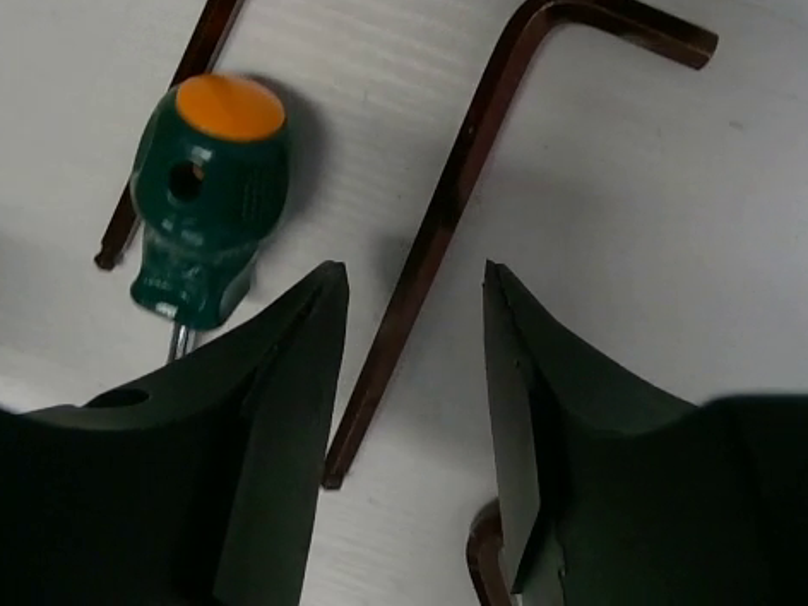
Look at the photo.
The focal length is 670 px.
How much does the wrist need to advance for the fingertips to be even with the green-handled screwdriver at pixel (211, 165) in inches? Answer: About 0.3 in.
Is the hex key at pixel (606, 11) within 1.2 in of the gripper's line of approach? Answer: No.
Which way should I jog the tool to line it up with the green-handled screwdriver at pixel (211, 165), left or right? Answer: Left.
Is the gripper going to be short of the hex key at pixel (606, 11) even after moving 0.6 in in the direction it points? Answer: Yes.
